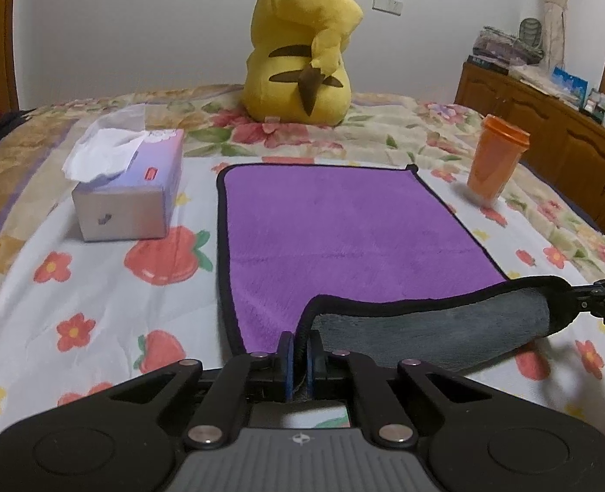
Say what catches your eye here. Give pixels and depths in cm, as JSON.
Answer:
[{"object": "towel", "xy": [343, 224], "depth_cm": 32.5}, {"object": "tissue box", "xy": [126, 189], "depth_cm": 23.7}, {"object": "cup", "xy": [497, 159], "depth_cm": 38.5}, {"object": "bed", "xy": [83, 289], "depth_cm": 21.0}]

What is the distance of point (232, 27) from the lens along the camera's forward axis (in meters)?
1.222

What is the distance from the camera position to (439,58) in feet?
4.942

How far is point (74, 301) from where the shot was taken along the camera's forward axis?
0.654ft

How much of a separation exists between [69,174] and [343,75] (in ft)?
1.900

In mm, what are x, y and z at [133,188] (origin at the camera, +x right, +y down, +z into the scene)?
(-140, -49, 238)

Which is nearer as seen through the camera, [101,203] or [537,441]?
[537,441]

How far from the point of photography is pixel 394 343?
179 mm

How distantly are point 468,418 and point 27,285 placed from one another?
302mm

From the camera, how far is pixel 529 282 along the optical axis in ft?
0.721

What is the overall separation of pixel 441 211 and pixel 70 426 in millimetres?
415

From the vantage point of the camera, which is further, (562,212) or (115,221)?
(562,212)

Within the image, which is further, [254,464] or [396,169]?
[396,169]

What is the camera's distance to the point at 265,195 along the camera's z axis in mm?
349

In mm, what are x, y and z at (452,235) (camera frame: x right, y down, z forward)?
(172, -13, 342)

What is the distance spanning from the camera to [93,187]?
0.749ft

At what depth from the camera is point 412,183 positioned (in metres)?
0.435

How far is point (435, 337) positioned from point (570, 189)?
4.529 feet
